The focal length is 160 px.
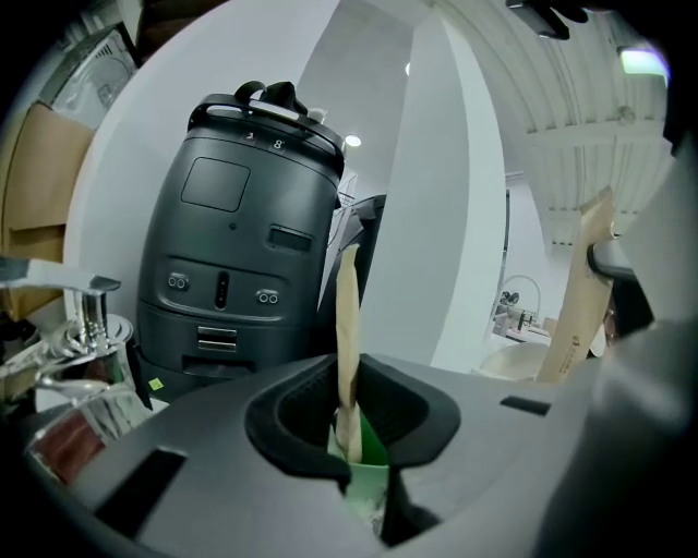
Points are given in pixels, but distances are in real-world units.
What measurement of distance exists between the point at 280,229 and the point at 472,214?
410 mm

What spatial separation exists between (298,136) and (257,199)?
218mm

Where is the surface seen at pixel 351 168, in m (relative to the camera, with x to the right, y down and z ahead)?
(0.115, -4.017, 5.411)

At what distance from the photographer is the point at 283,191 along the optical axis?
380mm

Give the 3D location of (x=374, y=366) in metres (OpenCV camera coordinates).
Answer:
(0.015, 0.052, 0.088)

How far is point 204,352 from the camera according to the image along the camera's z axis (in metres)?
0.329

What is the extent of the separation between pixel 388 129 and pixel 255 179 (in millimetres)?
5195

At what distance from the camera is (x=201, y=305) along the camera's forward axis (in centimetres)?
32.2

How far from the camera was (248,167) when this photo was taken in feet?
1.072

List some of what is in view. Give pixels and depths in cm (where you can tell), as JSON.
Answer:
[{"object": "small green cup", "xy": [371, 457]}, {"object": "black appliance", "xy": [245, 252], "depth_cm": 35.9}]

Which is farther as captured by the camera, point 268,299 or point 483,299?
point 268,299

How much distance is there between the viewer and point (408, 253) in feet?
1.023

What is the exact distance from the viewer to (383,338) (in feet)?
1.082

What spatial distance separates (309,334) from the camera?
49.1 cm

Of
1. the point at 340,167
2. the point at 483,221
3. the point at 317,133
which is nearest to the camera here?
the point at 483,221

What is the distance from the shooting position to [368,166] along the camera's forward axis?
17.007 feet

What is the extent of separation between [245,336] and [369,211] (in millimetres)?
668

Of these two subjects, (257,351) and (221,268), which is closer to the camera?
(221,268)
